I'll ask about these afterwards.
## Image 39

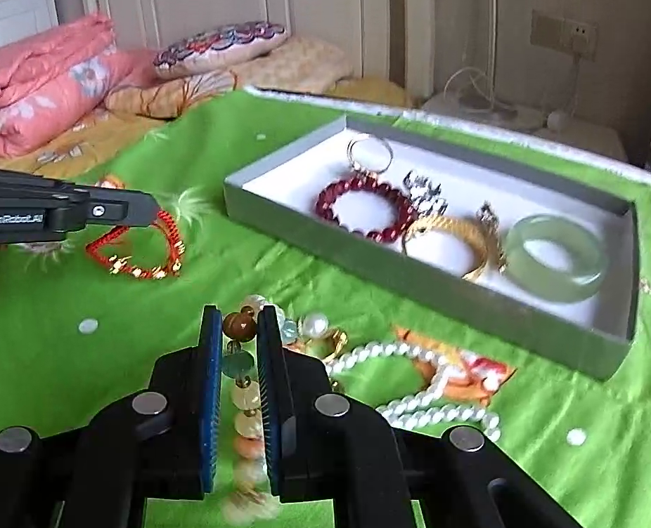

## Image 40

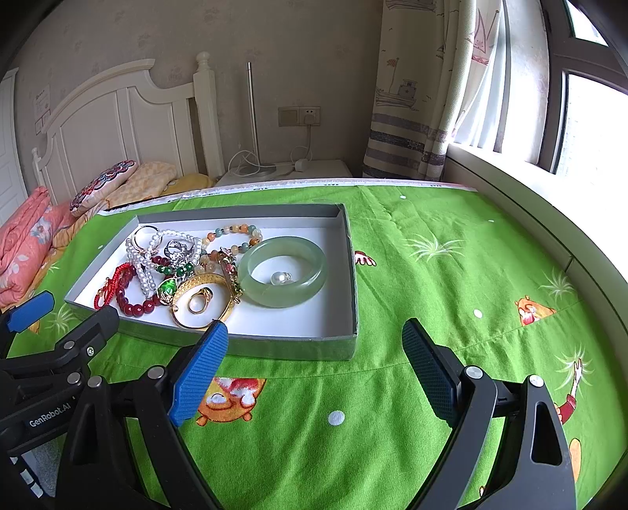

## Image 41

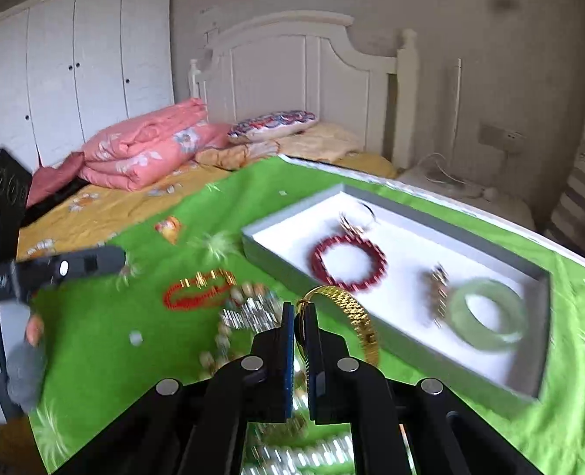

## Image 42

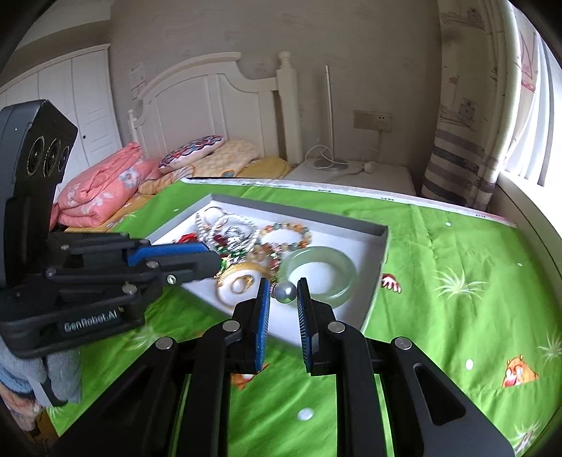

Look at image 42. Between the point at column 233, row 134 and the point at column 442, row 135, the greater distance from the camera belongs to the point at column 233, row 134.
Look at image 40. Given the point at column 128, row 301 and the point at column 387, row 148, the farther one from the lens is the point at column 387, row 148.
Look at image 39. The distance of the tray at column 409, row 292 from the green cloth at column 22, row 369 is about 230 millimetres.
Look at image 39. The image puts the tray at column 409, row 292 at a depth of 252 millimetres.
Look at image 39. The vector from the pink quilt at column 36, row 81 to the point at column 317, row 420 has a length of 1161 millimetres.
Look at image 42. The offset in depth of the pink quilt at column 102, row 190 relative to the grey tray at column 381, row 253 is 583 millimetres.
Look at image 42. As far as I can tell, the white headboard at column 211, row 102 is 1038 millimetres from the camera.
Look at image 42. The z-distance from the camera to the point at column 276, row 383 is 137 millimetres.
